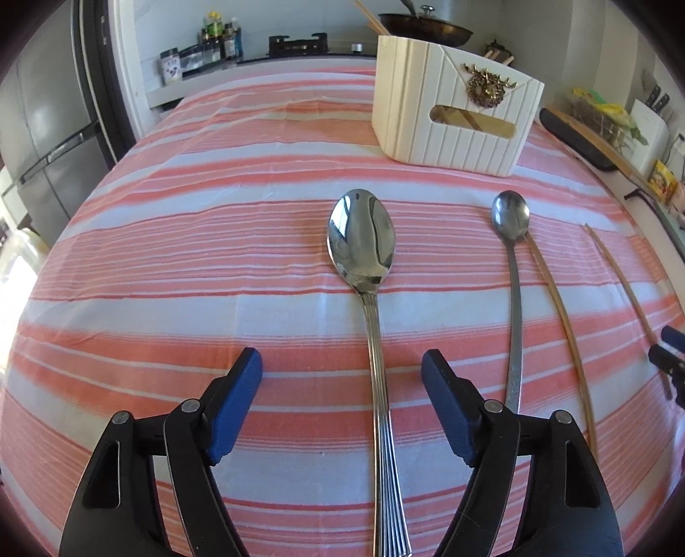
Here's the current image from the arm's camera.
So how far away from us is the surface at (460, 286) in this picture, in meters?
0.150
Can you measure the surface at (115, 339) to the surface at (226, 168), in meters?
0.182
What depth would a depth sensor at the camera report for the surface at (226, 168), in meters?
0.223
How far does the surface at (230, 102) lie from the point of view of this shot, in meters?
0.383
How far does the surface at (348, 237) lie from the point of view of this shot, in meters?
0.149
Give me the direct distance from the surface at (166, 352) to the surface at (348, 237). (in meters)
0.122
